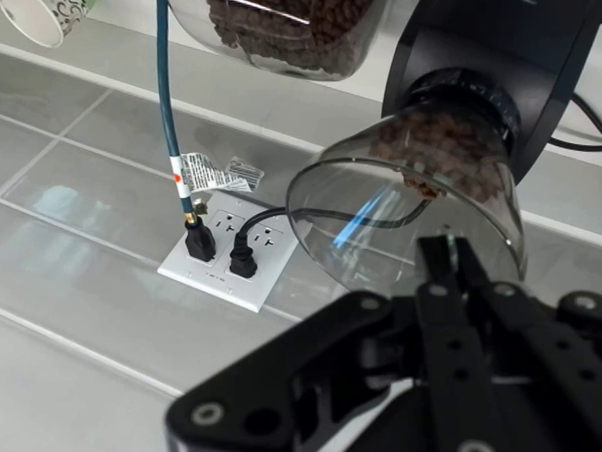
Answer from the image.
Q1. How far does the camera sit from the surface at 79,40 in inches?
A1. approximately 28.9 inches

Q2. The hopper at 349,187 is how far from the surface at 301,310 in inches?
A2. approximately 9.6 inches

Q3. which of the surface at 301,310 and the hopper at 349,187 does the camera see from farther away
A3. the surface at 301,310

Q4. Please report the distance between the lens and the surface at 489,2. I need it in inches.
A4. approximately 10.8 inches

Q5. In three-dimensional space, how far apart are the surface at 489,2 and the surface at 190,314 in inches?
A5. approximately 14.4 inches

